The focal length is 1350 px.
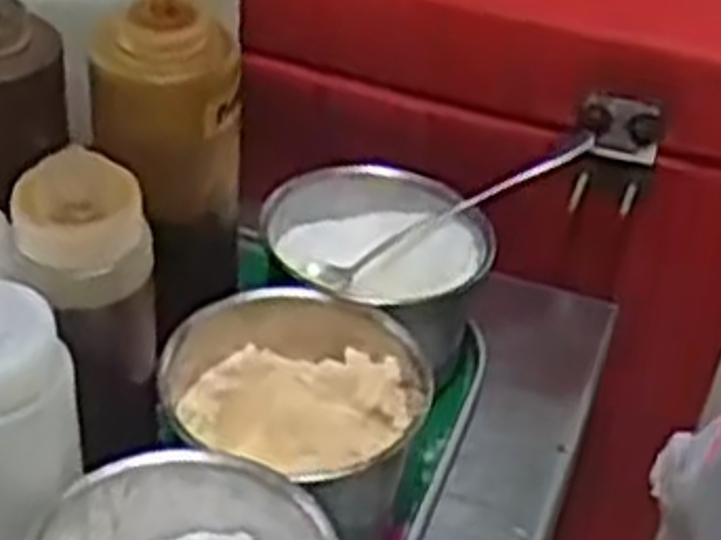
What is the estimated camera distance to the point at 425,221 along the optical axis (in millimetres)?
738

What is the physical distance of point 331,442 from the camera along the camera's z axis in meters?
0.651

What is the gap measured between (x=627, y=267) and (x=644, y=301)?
1.72 inches

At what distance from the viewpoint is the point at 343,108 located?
894 mm

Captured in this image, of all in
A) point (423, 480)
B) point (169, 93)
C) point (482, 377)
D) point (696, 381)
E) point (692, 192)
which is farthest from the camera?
point (696, 381)

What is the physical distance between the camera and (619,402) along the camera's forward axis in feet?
3.438

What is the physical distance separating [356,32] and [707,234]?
0.273m

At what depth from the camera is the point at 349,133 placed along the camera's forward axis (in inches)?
36.03

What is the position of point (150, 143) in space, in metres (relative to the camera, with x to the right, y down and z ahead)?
(-0.098, -0.059, 0.630)

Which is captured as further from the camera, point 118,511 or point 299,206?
point 299,206

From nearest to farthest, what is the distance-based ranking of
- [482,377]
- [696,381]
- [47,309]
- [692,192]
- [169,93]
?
[47,309]
[169,93]
[482,377]
[692,192]
[696,381]

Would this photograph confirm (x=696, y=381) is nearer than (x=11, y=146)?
No

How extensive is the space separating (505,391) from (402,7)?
23.5 cm

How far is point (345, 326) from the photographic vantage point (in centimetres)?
65.7

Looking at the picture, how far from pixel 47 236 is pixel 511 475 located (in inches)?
11.09

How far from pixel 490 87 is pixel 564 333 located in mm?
164

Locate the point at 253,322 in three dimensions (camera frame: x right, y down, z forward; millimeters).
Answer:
(-52, 25, 655)

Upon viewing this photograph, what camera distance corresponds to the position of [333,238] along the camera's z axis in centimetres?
75.3

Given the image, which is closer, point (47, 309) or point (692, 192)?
point (47, 309)

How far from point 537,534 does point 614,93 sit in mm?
298

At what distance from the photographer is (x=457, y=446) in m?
0.697

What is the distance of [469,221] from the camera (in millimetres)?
725

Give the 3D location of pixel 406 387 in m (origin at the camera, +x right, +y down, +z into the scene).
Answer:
(0.022, 0.055, 0.636)
